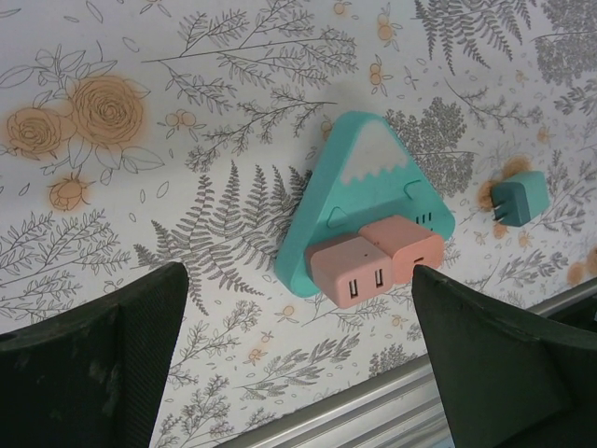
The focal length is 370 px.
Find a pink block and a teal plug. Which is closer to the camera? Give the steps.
Pink block: pixel (351, 271), depth ≈ 21.2 cm
Teal plug: pixel (520, 198), depth ≈ 33.6 cm
Depths: 21.2 < 33.6
Answer: pink block
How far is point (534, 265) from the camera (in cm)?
39.3
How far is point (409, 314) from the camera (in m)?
0.336
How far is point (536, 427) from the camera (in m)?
0.070
